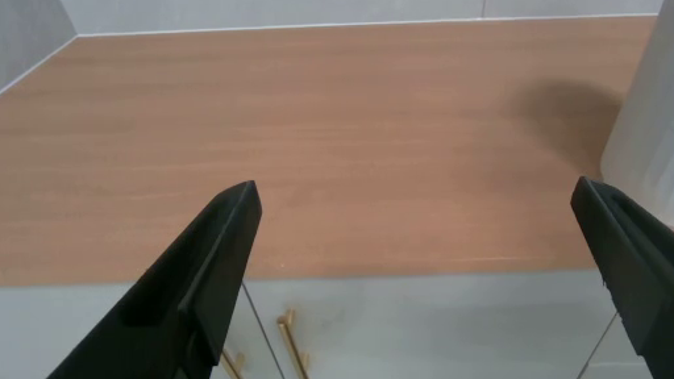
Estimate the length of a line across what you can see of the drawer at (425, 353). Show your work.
Real size ≈ 40.1 cm
Endpoints: (276, 358), (592, 348)
Apparent size = sqrt((592 - 276)^2 + (358 - 348)^2) = 316 px
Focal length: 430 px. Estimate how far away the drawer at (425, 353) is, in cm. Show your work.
Distance = focal length * real size / apparent size = 430 * 40.1 / 316 = 54.6 cm
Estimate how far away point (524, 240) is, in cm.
40.5
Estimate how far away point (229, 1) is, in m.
0.800
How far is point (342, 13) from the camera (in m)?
0.824
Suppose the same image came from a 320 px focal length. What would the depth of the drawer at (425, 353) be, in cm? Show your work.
Distance = focal length * real size / apparent size = 320 * 40.1 / 316 = 40.6 cm
